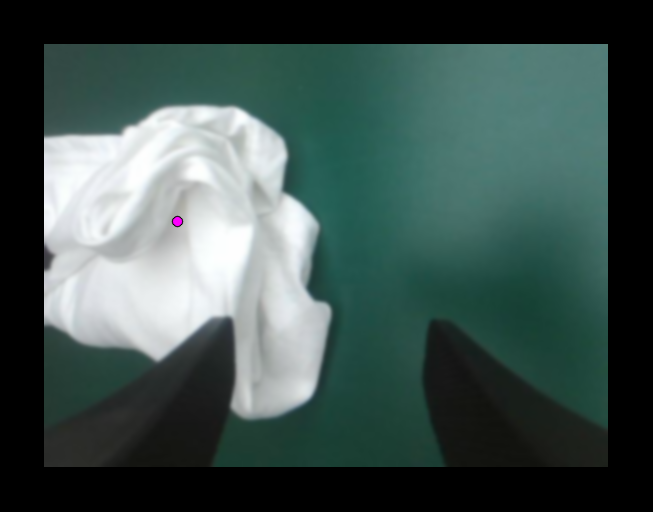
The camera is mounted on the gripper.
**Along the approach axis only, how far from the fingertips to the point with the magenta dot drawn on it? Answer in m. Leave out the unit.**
0.082

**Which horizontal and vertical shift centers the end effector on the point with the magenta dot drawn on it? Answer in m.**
left by 0.068; up by 0.010

